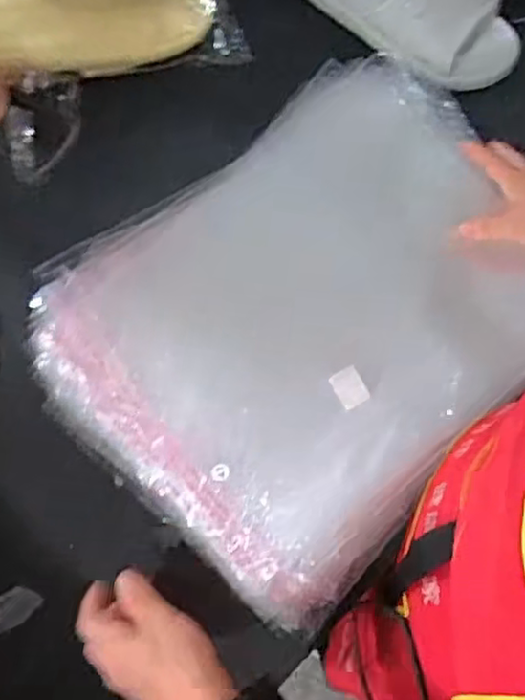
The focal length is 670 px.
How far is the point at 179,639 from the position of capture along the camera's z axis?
0.433 m

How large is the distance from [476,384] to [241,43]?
0.447 meters

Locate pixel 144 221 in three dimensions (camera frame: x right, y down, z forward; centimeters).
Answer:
(-9.6, -10.8, 59.5)

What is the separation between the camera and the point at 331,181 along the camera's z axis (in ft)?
1.951

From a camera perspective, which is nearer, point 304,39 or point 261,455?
point 261,455

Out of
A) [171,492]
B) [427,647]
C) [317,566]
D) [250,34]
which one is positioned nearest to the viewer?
[427,647]

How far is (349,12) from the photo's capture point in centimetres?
70.9

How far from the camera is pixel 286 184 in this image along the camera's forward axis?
595 mm

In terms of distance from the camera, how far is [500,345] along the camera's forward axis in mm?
555

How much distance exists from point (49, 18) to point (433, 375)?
0.485m

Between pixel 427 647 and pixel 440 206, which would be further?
pixel 440 206

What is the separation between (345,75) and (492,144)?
149mm

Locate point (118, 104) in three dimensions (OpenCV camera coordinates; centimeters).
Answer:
(-14.2, -24.9, 72.2)

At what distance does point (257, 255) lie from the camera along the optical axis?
1.934 ft

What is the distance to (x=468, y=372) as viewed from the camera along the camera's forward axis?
0.553 metres

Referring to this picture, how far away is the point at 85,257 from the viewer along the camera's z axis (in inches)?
22.76

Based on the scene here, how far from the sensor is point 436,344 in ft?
1.851

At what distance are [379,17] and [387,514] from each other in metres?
0.499

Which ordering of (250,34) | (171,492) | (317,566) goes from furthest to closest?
(250,34)
(171,492)
(317,566)

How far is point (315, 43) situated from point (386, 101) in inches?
7.17

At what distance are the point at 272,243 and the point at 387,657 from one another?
361mm

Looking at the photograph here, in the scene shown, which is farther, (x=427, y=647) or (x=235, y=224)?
(x=235, y=224)

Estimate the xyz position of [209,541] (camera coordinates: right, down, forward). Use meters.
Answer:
(-0.038, 0.149, 0.519)
